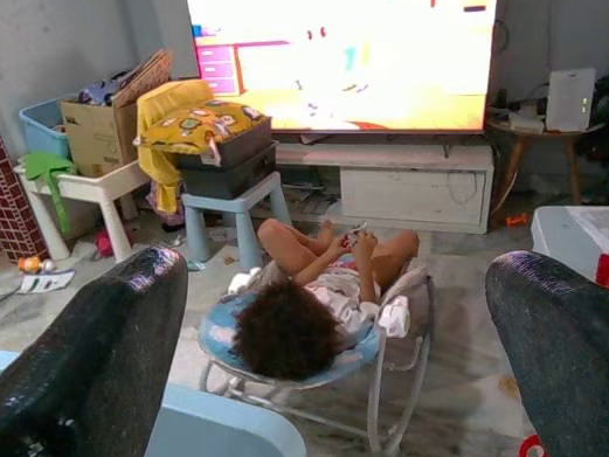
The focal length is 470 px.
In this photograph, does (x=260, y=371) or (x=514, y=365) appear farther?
(x=260, y=371)

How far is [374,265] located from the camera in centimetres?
118.2

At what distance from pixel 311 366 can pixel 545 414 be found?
78.3 cm

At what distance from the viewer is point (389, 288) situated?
1.198 meters

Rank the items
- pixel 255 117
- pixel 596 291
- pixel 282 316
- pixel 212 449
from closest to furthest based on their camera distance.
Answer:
pixel 596 291, pixel 212 449, pixel 282 316, pixel 255 117

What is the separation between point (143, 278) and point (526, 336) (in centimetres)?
7.0

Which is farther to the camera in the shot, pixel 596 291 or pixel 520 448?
pixel 520 448

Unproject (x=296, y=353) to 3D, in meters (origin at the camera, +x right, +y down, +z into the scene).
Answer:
(-0.015, 0.221, 0.832)

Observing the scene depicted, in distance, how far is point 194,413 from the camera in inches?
14.05

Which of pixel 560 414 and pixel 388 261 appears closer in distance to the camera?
pixel 560 414

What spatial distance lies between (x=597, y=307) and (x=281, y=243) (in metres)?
1.113

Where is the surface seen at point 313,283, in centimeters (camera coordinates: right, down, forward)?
(2.2, 13.3, 114.7)

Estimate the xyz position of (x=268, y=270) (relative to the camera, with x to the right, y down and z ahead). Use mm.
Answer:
(-91, 105, 1179)

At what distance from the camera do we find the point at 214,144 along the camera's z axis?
1.458 metres

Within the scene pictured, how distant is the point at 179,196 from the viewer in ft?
5.532

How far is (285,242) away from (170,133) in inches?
22.73

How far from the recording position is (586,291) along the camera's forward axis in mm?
71

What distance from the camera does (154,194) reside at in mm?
1685

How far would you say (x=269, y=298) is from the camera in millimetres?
856

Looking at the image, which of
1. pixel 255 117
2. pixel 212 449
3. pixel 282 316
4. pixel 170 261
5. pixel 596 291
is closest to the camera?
pixel 596 291

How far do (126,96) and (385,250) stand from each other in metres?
1.009

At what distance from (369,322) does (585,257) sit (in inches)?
16.01

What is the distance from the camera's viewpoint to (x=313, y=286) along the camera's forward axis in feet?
3.723
